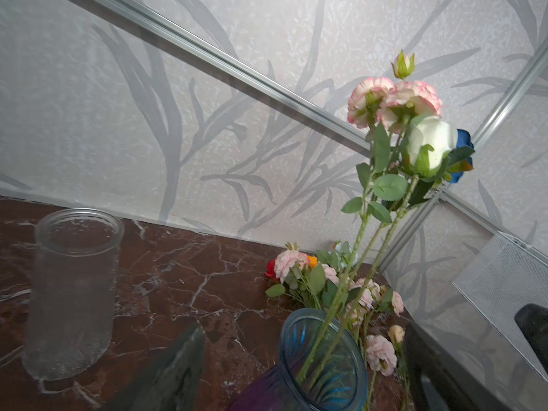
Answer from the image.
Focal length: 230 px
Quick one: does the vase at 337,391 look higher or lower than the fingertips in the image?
lower

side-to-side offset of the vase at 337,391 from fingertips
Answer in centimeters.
right by 3.7

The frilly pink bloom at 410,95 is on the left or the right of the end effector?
right

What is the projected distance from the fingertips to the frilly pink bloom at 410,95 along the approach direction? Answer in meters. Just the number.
0.244

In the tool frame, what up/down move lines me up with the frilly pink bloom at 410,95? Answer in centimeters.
up by 7.4

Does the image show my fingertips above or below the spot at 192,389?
above

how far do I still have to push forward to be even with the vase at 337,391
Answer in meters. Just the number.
0.070

